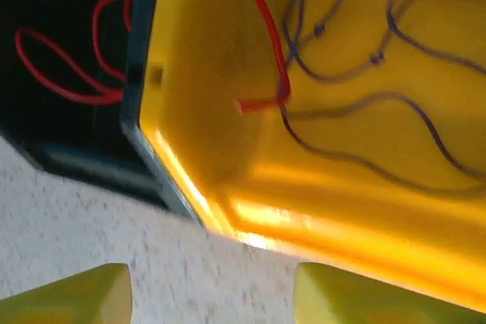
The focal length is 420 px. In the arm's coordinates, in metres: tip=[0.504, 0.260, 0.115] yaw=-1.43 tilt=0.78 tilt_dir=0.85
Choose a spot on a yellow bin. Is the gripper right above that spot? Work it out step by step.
Yellow bin: at (343, 210)
Where the gripper would land: (306, 244)
Gap right in the picture ≈ 0.013 m
Gap up in the picture ≈ 0.011 m
Picture right, in the arm's axes = (cos(yaw), sin(yaw)) = (cos(-1.43), sin(-1.43)) = (0.140, -0.990)
Picture up, in the arm's axes = (-sin(yaw), cos(yaw)) = (0.990, 0.140)
Move = gap right × picture right + gap up × picture up = 0.013 × (0.140, -0.990) + 0.011 × (0.990, 0.140) = (0.013, -0.011) m
New position = tip + move = (0.504, 0.260) + (0.013, -0.011) = (0.517, 0.249) m
Distance to move = √(0.013² + (-0.011)²) = 0.017 m
Lined up (within 0.02 m)? 0.017 < 0.02, so yes
